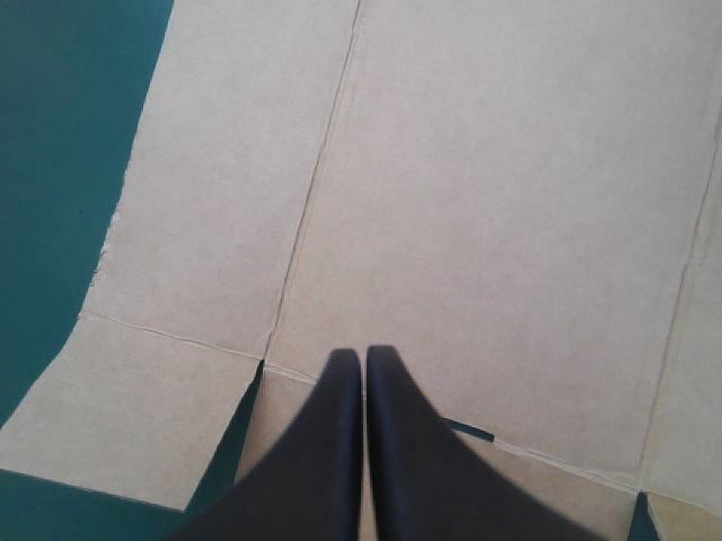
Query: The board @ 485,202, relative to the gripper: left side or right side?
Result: Right
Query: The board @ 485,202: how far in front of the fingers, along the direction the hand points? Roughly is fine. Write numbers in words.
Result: Sixteen centimetres
